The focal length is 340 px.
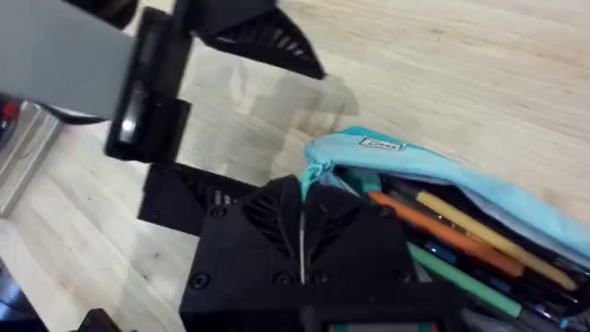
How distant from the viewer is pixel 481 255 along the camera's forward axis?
0.223 m

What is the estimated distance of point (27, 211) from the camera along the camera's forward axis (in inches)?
19.34

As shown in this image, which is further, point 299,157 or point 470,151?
point 299,157

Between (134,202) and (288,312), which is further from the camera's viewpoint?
(134,202)

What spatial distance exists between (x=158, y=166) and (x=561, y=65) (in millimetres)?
327

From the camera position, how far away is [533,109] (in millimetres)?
275

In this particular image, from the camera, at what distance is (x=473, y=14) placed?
31.7cm

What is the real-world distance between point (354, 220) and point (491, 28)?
0.270 meters

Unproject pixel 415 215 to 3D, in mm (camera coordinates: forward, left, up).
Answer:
(239, -82, -38)

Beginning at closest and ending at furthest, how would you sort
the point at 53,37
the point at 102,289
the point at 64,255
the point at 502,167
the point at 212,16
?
the point at 53,37, the point at 212,16, the point at 502,167, the point at 102,289, the point at 64,255

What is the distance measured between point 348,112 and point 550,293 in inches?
8.42

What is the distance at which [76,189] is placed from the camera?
462 mm

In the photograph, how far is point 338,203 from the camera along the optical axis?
14.8 cm

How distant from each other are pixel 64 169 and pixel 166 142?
33.9 centimetres

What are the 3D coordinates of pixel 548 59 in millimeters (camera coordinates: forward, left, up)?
(281, -209, 85)

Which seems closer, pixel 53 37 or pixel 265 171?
pixel 53 37

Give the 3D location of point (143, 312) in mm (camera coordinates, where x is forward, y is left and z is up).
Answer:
(366, 169, -164)

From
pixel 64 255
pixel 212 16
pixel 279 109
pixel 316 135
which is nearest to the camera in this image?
pixel 212 16

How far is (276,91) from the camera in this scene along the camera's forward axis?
0.379 metres

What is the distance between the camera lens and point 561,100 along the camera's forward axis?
0.269m

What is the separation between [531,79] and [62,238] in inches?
22.13

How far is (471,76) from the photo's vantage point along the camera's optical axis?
30.1 centimetres

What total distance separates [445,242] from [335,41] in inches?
9.38
